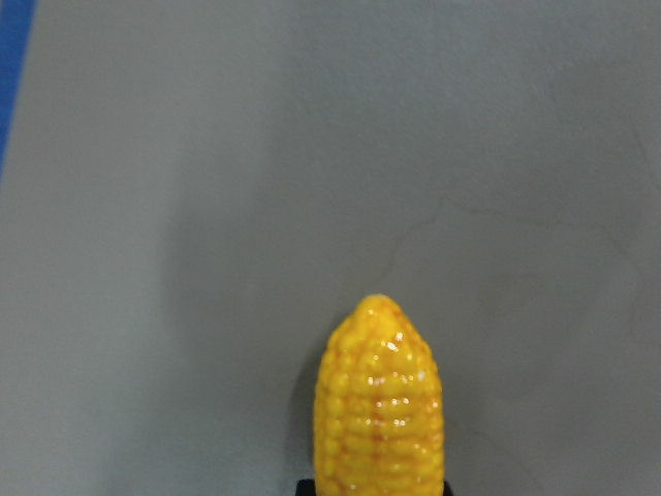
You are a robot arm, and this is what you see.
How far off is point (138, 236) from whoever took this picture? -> 15.4 cm
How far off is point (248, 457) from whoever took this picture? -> 16.6 cm
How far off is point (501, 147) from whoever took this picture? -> 14.6 cm
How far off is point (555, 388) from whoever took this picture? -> 15.7 cm
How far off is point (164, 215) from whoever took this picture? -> 15.2 cm
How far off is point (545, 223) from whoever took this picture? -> 15.0 cm
